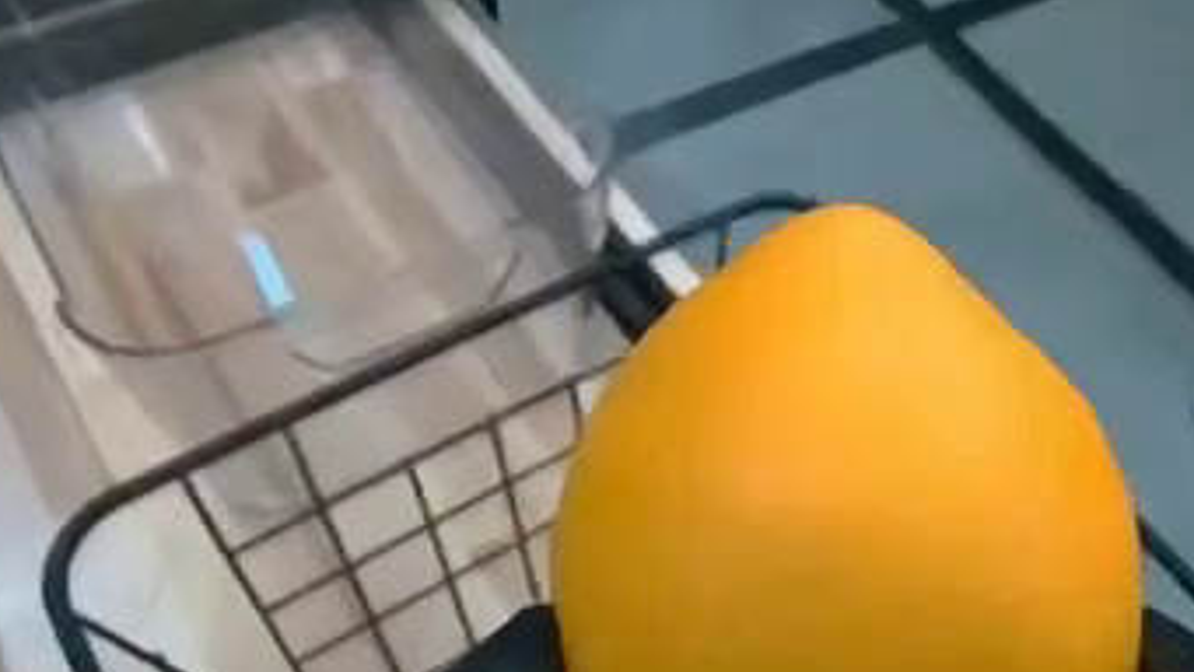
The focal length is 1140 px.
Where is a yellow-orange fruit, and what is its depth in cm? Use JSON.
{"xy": [845, 610], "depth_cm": 8.3}
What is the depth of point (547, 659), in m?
0.094
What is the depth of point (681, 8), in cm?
182.7
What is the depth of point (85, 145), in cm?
47.4
